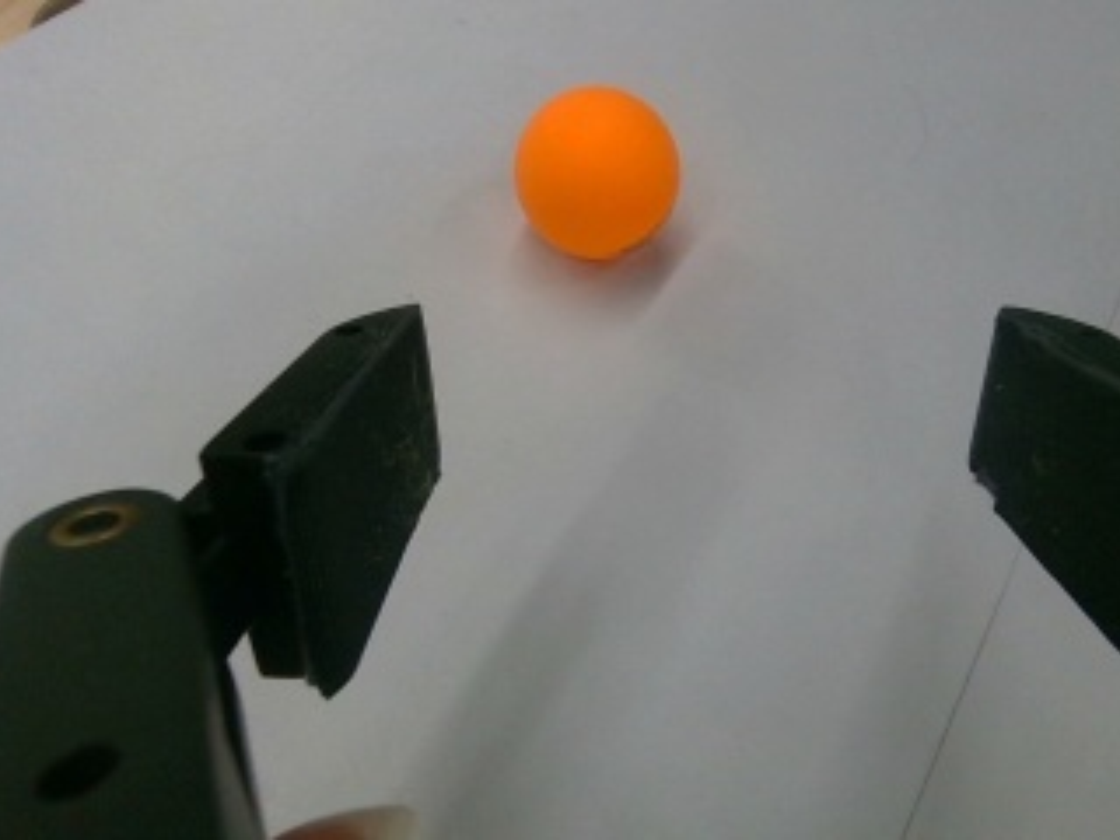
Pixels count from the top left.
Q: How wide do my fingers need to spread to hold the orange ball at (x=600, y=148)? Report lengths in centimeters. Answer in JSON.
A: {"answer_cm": 3.7}
